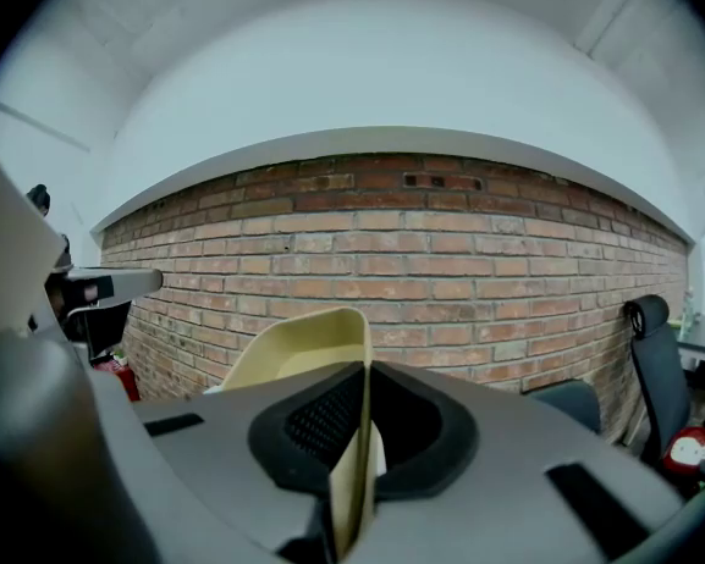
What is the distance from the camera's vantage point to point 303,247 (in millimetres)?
473

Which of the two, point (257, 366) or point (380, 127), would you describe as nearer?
point (257, 366)

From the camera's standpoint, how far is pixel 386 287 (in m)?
0.438

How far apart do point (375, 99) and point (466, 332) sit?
0.599 m

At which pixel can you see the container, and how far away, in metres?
[298,344], 0.166 metres

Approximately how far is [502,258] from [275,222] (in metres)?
0.624

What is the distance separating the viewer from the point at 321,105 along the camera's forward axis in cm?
32.2

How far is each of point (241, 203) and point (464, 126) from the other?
640 mm

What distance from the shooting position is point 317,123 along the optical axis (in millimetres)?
323

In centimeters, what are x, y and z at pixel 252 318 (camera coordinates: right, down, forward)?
(-28.7, 10.5, 49.8)

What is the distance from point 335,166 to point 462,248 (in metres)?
0.406

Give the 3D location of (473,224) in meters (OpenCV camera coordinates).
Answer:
(0.310, -0.148, 0.402)

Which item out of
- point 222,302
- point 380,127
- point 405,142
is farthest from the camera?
point 222,302

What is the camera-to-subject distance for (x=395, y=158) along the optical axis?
43.1cm

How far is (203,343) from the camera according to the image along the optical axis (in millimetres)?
534

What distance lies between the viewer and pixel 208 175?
0.454 meters

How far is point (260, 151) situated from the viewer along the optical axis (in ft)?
1.260

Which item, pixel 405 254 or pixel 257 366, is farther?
pixel 405 254

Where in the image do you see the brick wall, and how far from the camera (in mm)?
(491, 266), 395 mm
